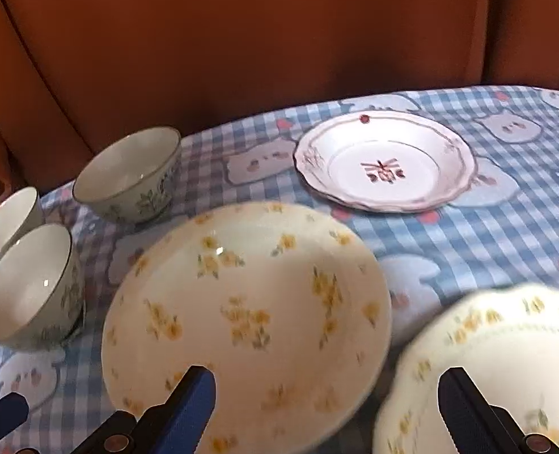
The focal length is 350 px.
The round yellow-flowered plate @ (244, 323) and the pink-rimmed small plate @ (385, 167) differ in depth, and the closer of them is the round yellow-flowered plate.
The point at (533, 314) and the scalloped yellow-flowered plate @ (527, 419) differ in depth, and the closer of them is the scalloped yellow-flowered plate @ (527, 419).
The point at (147, 161) and the point at (326, 414) differ in depth, and the closer of them is the point at (326, 414).
The point at (186, 100) and the point at (336, 404) differ in depth, and the closer of them is the point at (336, 404).
The point at (557, 423) and the point at (61, 102) differ in depth, and the closer of them is the point at (557, 423).
